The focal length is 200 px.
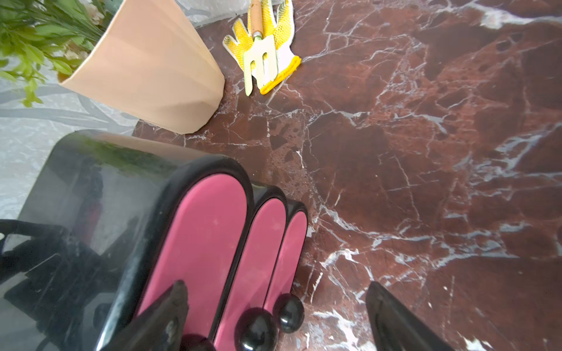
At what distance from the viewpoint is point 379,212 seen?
8.18 inches

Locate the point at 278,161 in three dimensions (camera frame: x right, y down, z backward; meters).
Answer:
(0.006, -0.022, -0.286)

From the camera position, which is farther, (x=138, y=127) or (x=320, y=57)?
(x=138, y=127)

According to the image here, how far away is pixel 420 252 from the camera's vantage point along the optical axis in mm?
183

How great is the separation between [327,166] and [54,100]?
62.9cm

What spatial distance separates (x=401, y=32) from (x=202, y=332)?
356 mm

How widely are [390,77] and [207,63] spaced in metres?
0.285

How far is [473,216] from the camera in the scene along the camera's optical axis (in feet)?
0.569

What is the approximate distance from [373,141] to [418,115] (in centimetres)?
5.1

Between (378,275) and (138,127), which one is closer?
(378,275)

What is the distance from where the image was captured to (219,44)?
0.452 meters

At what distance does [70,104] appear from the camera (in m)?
0.476

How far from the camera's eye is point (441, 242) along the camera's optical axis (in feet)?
0.585

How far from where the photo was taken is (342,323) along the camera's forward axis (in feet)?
0.640

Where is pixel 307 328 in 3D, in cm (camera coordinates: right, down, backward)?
(3.5, 14.9, -20.8)

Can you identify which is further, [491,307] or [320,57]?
[320,57]

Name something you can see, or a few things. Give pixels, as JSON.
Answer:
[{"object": "top knob", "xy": [195, 343]}]

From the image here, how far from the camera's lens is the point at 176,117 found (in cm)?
34.4
